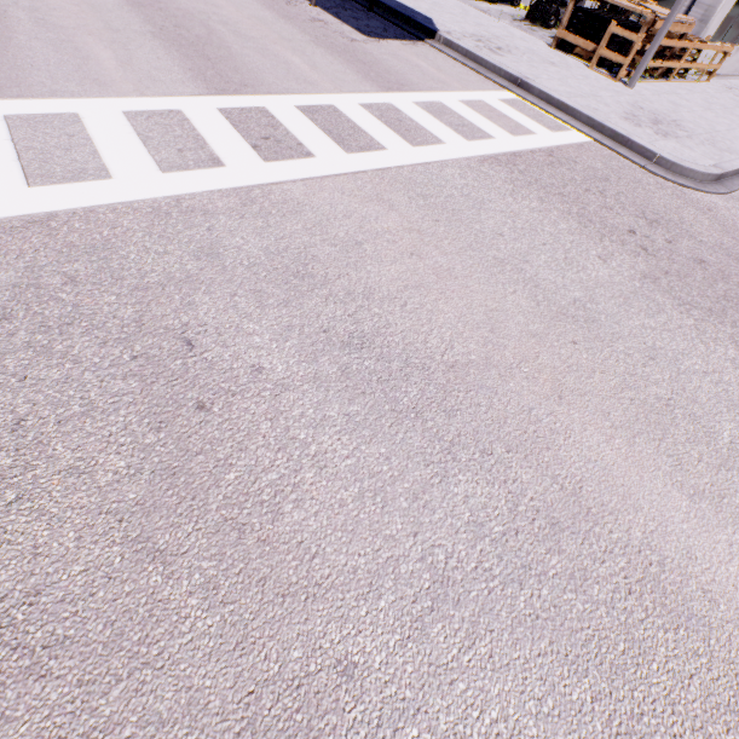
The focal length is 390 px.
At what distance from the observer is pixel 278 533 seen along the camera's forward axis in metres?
2.63

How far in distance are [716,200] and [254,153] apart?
9391mm

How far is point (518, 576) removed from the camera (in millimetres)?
2725

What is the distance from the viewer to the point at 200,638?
87.3 inches

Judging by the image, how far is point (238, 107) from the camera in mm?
6647

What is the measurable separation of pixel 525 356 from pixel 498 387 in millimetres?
616

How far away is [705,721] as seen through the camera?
7.83 ft

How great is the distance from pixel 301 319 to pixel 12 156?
418 cm

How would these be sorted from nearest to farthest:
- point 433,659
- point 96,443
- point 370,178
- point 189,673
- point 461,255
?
point 189,673
point 433,659
point 96,443
point 461,255
point 370,178

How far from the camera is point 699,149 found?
931 cm

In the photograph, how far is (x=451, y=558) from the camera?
8.93 ft

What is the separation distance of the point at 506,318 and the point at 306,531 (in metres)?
3.19

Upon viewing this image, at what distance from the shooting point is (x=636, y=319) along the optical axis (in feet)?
16.1

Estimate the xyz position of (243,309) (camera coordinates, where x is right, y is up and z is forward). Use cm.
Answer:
(-124, 59, 382)

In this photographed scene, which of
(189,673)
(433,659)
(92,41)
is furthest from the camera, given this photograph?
(92,41)

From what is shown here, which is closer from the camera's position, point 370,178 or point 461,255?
point 461,255

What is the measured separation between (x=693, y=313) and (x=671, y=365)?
139 cm

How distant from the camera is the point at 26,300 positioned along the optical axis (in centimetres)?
343

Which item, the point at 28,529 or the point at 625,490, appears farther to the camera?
the point at 625,490

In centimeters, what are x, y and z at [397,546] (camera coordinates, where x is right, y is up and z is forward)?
(20, -124, 271)

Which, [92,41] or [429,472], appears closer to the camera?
[429,472]

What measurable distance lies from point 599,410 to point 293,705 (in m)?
3.51

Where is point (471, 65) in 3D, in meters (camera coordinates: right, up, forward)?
(2.88, 8.60, 10.95)
